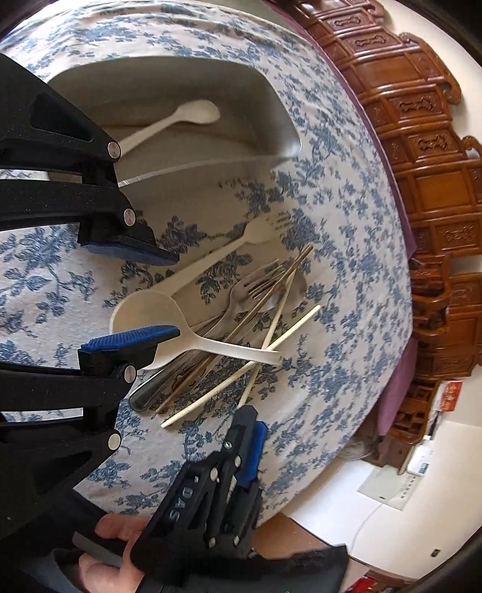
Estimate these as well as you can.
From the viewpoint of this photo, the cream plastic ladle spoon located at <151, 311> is 0.142m away.
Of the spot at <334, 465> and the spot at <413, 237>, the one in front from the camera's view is the spot at <413, 237>.
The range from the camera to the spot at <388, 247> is 0.401m.
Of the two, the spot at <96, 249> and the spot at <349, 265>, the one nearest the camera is the spot at <96, 249>.
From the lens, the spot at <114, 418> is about 0.069m away.
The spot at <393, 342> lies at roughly 0.442m from the camera.
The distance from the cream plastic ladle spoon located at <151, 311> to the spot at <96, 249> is 0.075m.
